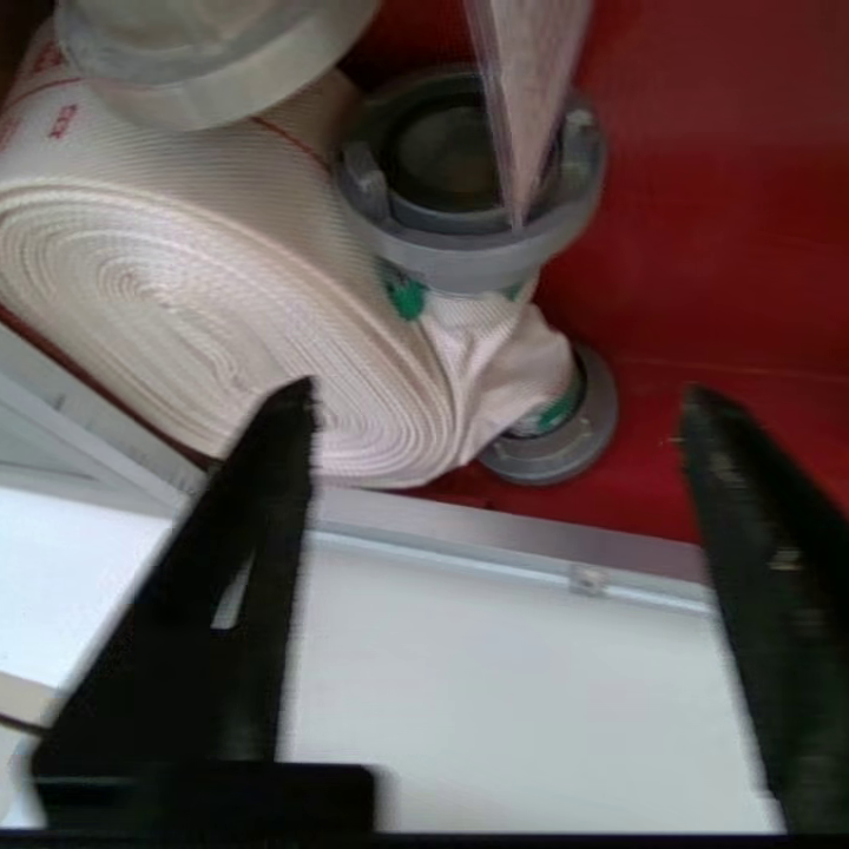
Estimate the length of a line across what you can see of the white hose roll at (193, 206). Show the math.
Physical size ≈ 29.4 cm
Edge pixels: (23, 65), (482, 446)
Size in pixels = √((482 − 23)² + (446 − 65)²) = 597 px
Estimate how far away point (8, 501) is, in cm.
63.0
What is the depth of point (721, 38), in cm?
30.4
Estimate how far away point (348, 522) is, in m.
0.48
